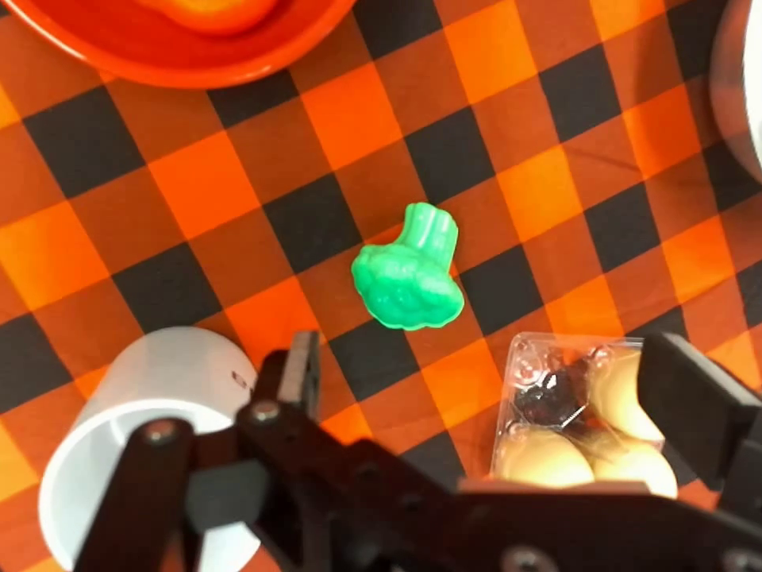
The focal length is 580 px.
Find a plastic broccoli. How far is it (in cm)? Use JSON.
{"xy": [410, 292], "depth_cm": 26.5}
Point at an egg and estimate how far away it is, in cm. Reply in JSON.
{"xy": [618, 410], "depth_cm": 29.8}
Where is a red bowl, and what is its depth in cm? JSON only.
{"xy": [110, 32], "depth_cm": 24.0}
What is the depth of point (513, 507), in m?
0.092
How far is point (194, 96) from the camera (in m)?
0.280
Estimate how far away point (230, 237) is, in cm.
29.7
